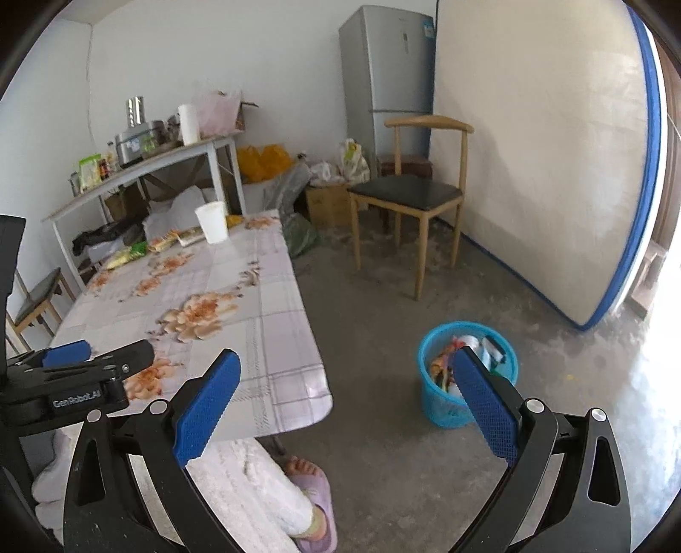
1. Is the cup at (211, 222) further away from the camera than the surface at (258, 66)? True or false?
False.
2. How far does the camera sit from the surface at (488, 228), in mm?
1252
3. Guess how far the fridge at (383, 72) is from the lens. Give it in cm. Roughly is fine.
137
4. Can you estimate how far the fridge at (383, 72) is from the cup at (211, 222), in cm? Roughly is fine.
163
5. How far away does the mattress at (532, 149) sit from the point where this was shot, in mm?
848
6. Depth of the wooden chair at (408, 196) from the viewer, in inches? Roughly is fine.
36
